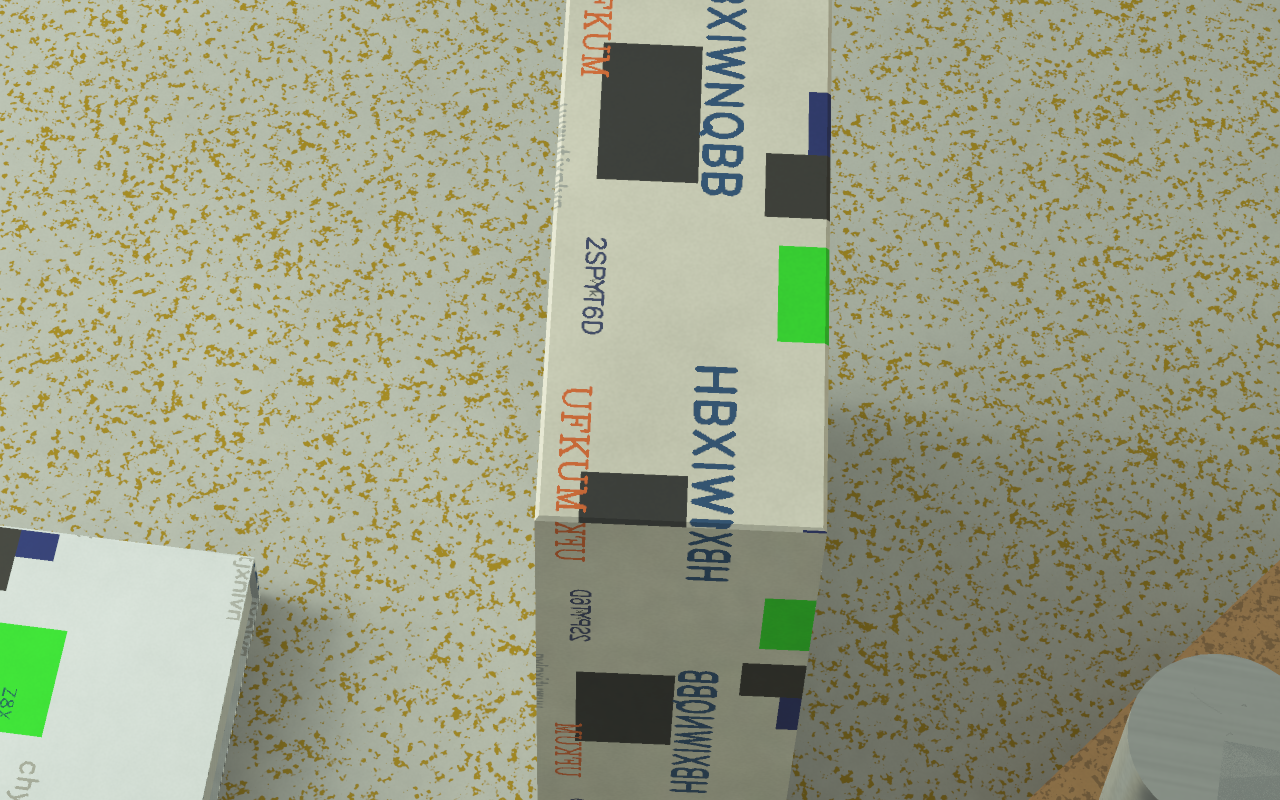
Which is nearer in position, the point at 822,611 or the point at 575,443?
the point at 575,443

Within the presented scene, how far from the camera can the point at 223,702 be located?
35.44 inches

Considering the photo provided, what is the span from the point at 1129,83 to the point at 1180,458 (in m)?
0.138

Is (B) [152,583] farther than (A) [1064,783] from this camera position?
Yes

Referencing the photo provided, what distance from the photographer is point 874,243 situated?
101.0 cm

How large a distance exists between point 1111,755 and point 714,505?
26.8cm

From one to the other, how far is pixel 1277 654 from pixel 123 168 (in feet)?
1.272

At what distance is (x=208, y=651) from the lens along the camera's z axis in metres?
0.907

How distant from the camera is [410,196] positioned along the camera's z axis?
1015mm

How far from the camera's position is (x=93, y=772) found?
0.888 meters

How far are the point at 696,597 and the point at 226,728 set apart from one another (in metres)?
0.305

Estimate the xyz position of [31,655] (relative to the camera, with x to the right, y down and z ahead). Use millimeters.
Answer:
(-169, 71, 905)

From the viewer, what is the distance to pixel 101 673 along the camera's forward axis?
0.903m

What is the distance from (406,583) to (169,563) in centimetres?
7.0

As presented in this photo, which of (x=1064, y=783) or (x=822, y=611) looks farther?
(x=822, y=611)

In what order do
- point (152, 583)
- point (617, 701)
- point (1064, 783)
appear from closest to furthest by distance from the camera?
1. point (617, 701)
2. point (1064, 783)
3. point (152, 583)

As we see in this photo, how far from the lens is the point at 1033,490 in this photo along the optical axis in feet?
3.171

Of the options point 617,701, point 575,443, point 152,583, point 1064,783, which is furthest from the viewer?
point 152,583

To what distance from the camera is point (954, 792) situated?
3.007ft

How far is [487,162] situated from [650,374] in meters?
0.392

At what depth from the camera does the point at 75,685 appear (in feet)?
2.956

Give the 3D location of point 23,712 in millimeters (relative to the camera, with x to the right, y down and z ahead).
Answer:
(-169, 86, 896)

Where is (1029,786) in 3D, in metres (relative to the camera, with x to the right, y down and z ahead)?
(0.110, 0.109, 0.918)
